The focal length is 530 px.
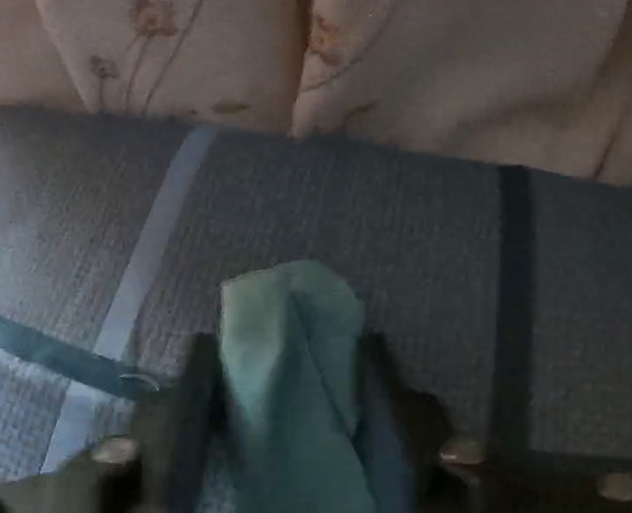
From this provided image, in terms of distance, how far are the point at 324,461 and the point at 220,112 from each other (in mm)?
122

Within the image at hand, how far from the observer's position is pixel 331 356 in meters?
0.110

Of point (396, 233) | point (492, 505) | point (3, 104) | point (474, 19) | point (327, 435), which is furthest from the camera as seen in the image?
point (3, 104)

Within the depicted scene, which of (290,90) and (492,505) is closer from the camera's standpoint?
(492,505)

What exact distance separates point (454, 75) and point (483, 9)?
0.089 ft

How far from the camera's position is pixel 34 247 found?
151 mm

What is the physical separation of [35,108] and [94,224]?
0.073m

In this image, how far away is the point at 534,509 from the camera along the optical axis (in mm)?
68

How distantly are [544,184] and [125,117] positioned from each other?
149 mm

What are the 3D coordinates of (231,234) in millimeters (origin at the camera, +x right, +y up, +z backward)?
(-25, 6, -153)

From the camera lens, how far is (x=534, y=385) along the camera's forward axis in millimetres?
124

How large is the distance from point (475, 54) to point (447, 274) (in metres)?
0.063

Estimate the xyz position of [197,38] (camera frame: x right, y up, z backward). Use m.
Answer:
(-0.035, 0.066, -0.147)

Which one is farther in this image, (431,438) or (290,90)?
(290,90)

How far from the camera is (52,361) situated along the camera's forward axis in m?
0.131

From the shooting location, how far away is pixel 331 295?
0.386ft

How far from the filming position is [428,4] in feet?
0.393

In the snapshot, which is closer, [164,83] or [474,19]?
[474,19]

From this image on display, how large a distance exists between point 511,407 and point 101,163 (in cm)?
14.9

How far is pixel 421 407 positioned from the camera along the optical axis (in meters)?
0.092

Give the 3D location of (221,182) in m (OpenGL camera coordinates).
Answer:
(-0.030, 0.023, -0.164)

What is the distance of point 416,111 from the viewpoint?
161mm

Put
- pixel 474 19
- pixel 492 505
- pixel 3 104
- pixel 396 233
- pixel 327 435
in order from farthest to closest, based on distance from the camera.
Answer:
pixel 3 104, pixel 396 233, pixel 474 19, pixel 327 435, pixel 492 505
